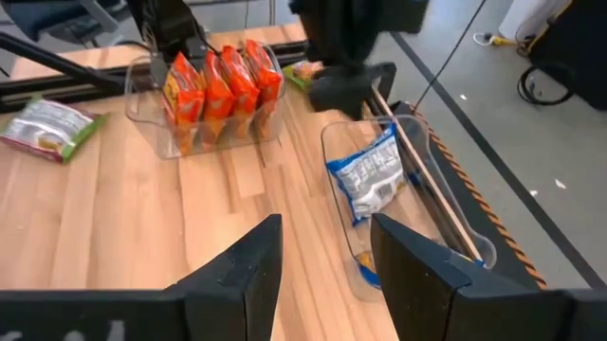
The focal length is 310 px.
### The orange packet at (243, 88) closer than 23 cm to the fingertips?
no

